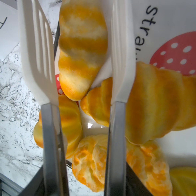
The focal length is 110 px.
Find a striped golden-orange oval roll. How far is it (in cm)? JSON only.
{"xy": [82, 49], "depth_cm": 11.7}
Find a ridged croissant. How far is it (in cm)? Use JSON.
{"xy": [164, 105], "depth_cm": 9.1}
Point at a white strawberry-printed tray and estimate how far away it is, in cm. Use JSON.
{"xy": [180, 20], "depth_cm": 11.3}
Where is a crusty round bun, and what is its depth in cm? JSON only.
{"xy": [91, 163], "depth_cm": 13.7}
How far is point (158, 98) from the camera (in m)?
0.09
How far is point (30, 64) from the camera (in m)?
0.07
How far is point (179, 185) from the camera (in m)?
0.12
